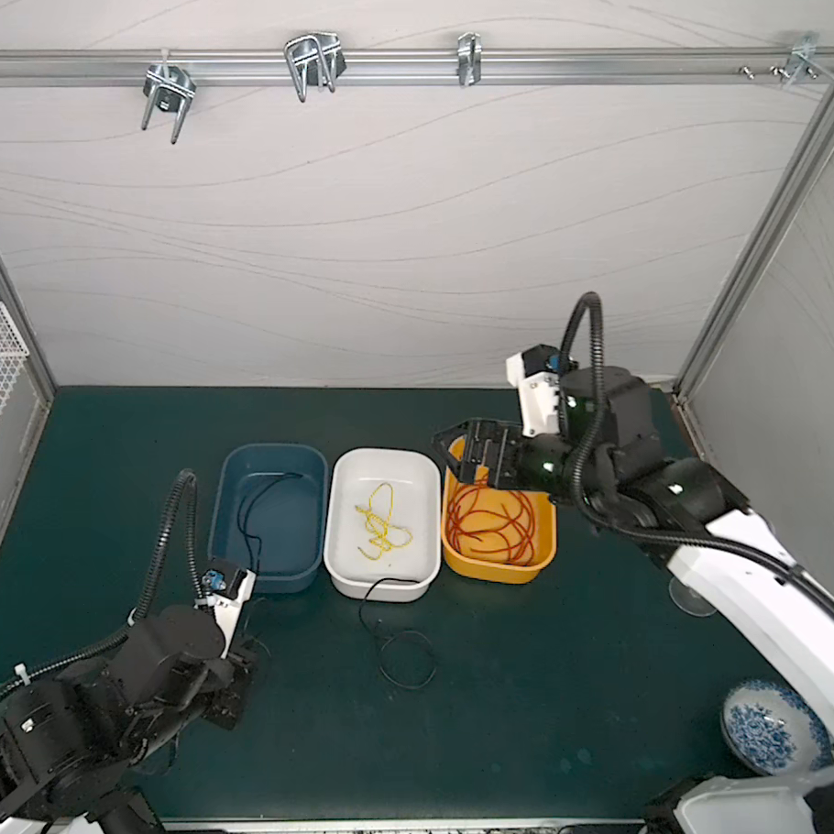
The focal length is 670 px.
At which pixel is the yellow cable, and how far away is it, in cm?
(378, 515), 102.3 cm
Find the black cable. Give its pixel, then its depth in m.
(289, 473), 1.100 m
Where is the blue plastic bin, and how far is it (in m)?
(290, 481), 1.098 m
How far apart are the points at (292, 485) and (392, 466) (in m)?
0.168
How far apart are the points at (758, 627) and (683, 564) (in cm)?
6.4
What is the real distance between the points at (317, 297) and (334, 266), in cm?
6.5
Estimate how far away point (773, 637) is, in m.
0.469
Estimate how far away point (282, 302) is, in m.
1.118
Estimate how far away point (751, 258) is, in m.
1.042
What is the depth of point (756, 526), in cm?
50.7
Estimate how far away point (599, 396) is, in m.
0.540
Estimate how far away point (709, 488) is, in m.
0.528
